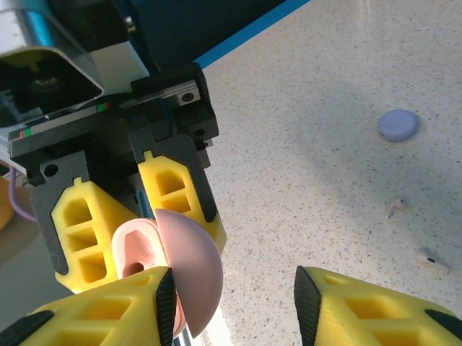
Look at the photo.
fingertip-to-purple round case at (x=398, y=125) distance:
39 centimeters
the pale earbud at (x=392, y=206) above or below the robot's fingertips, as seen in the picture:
above
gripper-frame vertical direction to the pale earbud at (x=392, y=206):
down
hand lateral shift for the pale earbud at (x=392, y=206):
20 centimeters to the right
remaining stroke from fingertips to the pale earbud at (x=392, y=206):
23 centimeters
